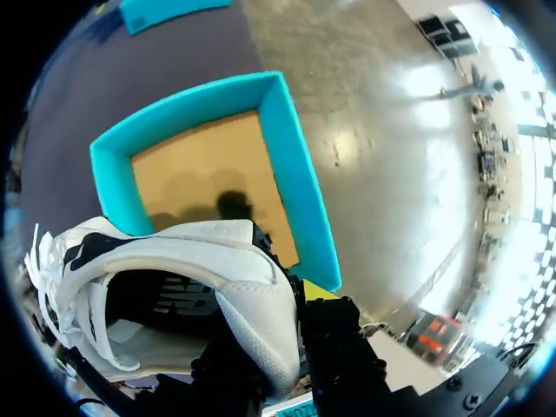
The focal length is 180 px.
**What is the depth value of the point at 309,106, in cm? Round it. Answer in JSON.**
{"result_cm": 118}

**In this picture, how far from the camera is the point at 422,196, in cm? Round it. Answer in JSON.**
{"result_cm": 189}

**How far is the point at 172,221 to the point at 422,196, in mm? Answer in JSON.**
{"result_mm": 2508}

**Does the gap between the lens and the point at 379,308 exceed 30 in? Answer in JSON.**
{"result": true}

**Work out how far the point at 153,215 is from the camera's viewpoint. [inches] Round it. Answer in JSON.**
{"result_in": 11}

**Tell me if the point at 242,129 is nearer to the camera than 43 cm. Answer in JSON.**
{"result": true}

